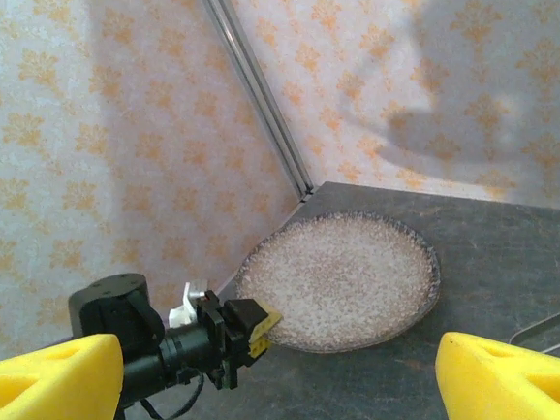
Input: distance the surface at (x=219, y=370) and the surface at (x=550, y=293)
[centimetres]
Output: 40.1
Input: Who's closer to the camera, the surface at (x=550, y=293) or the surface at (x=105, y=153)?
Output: surface at (x=550, y=293)
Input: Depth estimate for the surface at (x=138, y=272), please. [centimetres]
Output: 68.2
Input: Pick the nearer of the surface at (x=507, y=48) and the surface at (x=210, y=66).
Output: surface at (x=507, y=48)
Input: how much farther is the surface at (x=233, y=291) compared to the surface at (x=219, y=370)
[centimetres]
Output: 29.8
